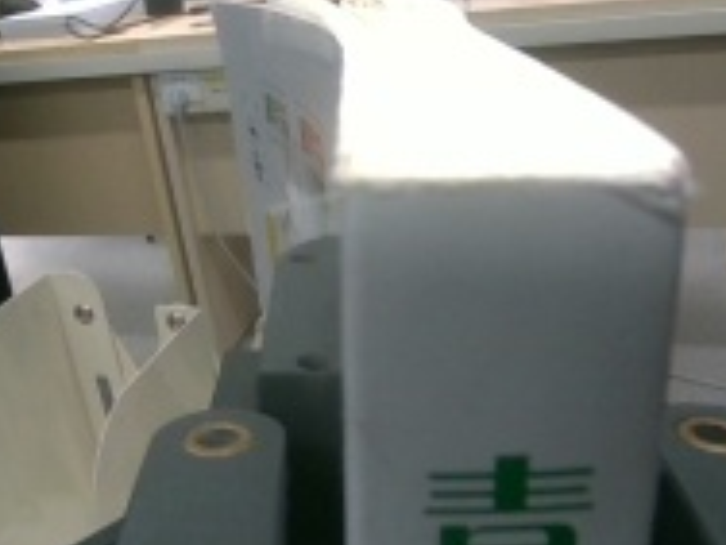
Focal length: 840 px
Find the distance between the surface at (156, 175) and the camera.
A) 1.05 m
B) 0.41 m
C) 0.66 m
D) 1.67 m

D

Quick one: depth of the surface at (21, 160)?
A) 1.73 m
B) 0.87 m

A

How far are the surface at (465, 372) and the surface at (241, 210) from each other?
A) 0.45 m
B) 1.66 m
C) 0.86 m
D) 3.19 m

B

